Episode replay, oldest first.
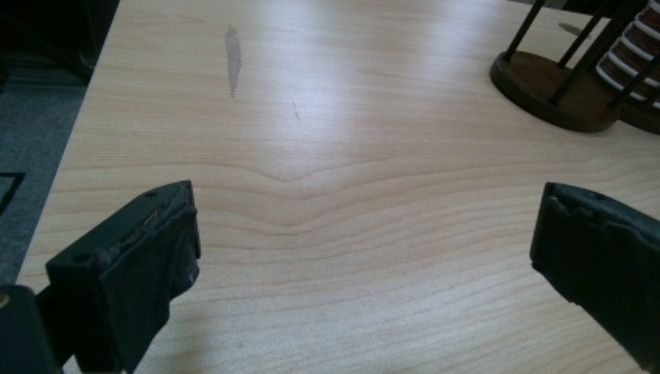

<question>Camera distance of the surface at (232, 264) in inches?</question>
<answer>4.9 inches</answer>
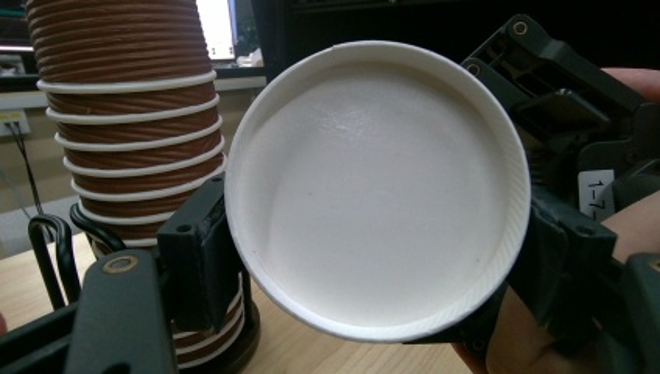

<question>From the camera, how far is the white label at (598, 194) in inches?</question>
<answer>4.6 inches</answer>
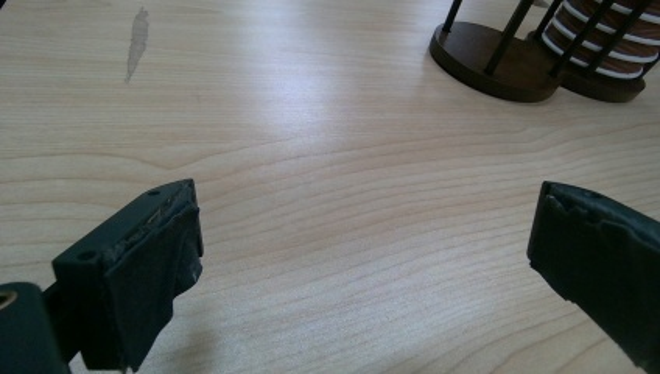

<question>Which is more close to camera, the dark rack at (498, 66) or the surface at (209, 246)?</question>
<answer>the surface at (209, 246)</answer>
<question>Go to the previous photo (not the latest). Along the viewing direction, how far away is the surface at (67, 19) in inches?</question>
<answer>5.8 inches</answer>
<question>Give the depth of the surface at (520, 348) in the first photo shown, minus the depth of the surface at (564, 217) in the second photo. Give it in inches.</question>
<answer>2.1 inches</answer>
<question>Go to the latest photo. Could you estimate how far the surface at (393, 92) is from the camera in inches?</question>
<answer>8.9 inches</answer>
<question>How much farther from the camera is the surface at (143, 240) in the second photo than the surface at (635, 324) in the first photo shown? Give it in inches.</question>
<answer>4.8 inches</answer>
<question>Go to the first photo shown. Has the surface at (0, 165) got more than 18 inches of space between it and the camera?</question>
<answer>yep</answer>
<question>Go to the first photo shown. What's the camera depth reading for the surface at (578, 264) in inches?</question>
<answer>2.9 inches</answer>
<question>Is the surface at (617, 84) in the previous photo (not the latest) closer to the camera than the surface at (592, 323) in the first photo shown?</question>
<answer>yep</answer>
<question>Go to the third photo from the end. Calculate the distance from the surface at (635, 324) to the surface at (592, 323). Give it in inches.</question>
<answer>3.9 inches</answer>
